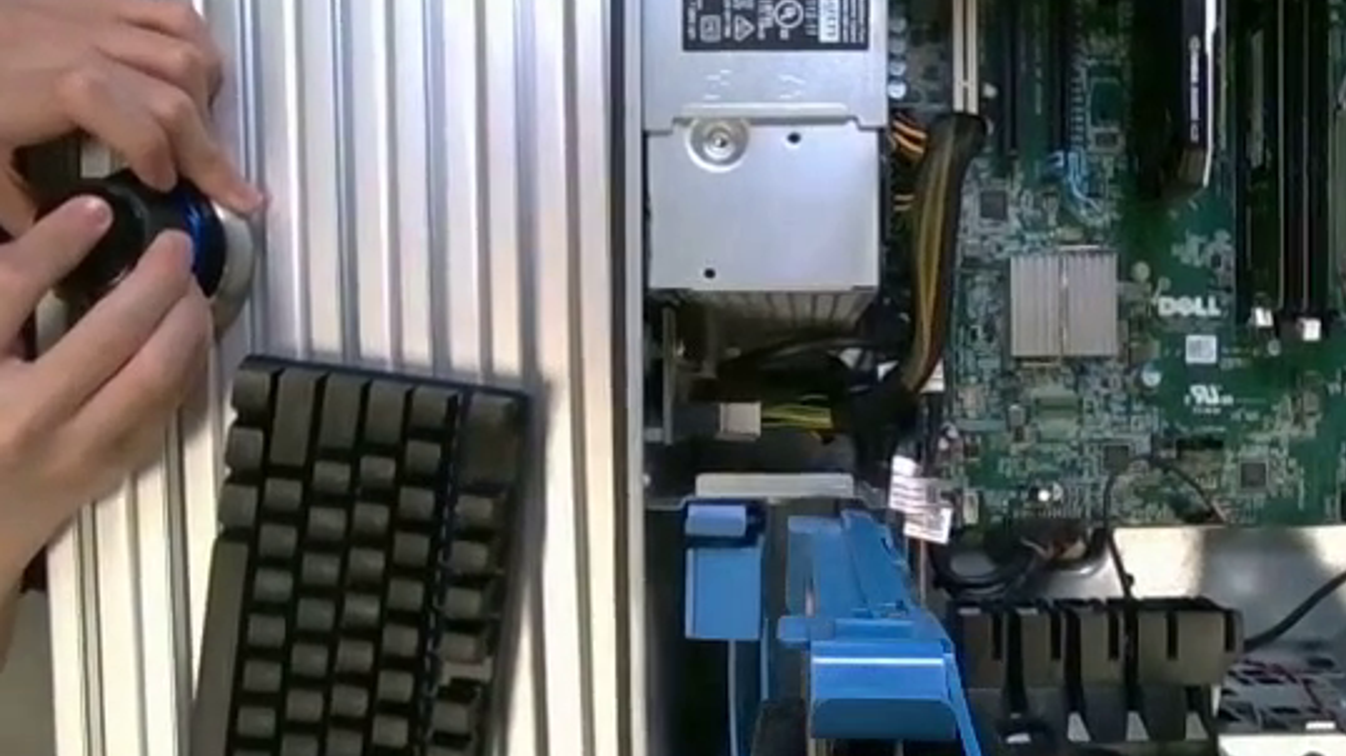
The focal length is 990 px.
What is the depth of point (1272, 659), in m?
0.422
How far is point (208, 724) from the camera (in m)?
0.408
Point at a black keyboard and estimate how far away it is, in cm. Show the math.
Location: (369, 504)
Opposite edges: (199, 681), (486, 718)
Apparent size = √((486 - 199)² + (718 - 681)²) = 289 px
True size ≈ 12.0 cm
Depth = focal length × true size / apparent size = 990 × 12.0 / 289 = 41.1 cm
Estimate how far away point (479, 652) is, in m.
0.410
